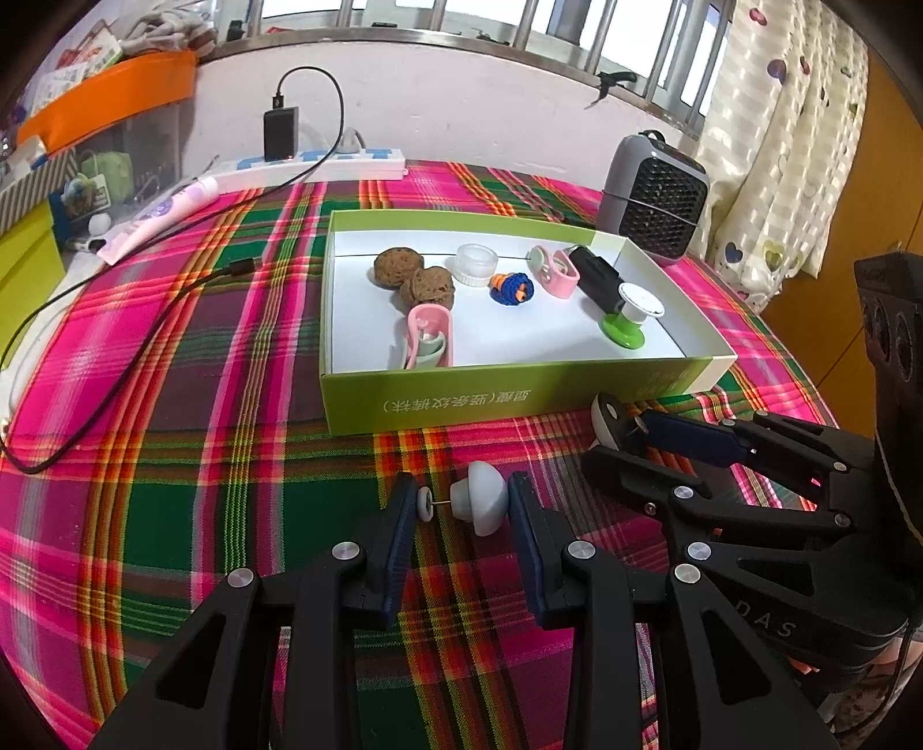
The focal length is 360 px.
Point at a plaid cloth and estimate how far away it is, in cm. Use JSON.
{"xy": [172, 404], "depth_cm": 12.8}
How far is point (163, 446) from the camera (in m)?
0.114
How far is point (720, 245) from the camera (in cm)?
59.4
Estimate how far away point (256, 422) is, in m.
0.133
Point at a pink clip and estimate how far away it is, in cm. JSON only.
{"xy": [554, 272], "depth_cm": 22.5}
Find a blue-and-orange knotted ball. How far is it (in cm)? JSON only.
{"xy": [511, 288], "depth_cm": 20.6}
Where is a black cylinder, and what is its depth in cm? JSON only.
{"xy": [597, 277], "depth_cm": 23.5}
